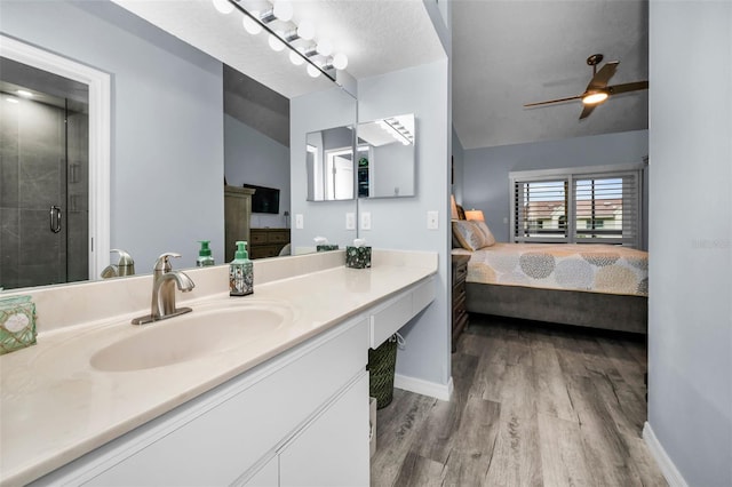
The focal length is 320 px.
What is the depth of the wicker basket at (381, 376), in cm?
169.8
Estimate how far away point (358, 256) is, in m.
1.794
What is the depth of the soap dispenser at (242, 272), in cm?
111.4
